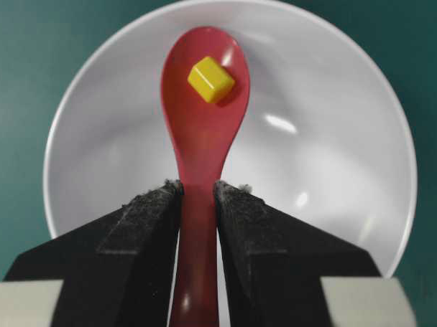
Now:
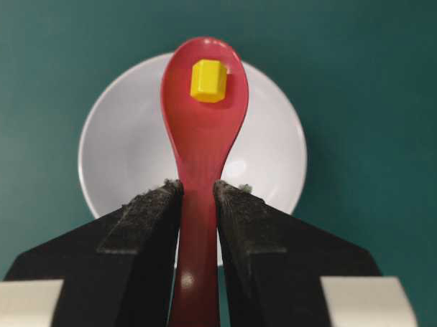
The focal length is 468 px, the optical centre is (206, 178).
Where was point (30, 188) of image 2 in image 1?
[1, 203]
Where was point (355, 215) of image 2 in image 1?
out of view
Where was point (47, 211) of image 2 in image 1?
[27, 235]
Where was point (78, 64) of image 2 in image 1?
[45, 12]
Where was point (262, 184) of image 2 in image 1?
[326, 199]
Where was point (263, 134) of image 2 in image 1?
[326, 118]
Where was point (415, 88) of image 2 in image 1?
out of view
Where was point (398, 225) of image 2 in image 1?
out of view
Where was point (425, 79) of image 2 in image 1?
out of view
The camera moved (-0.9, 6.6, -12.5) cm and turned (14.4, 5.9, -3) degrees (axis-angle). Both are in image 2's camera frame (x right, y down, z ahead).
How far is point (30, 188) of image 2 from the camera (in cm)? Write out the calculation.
In image 1: (1, 203)
Lens distortion: small
Corrected for the turn = (1, 203) rotated by (-14.4, -5.9, 3) degrees = (-75, 317)
Disparity in y = 317 - 188 = 129 px
Pixels from centre = 317 - 178 = 139 px
Depth = (focal length * move down - pixels from centre * move ahead) / disparity = (468 * 6.6 - 139 * (-12.5)) / 129 = (3088.8 - (-1737.5)) / 129 = 4826.3 / 129 = 37.4 cm
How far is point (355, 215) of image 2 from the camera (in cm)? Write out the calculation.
In image 1: out of view, so can't triangulate
Depth by eye ~ 36.5 cm
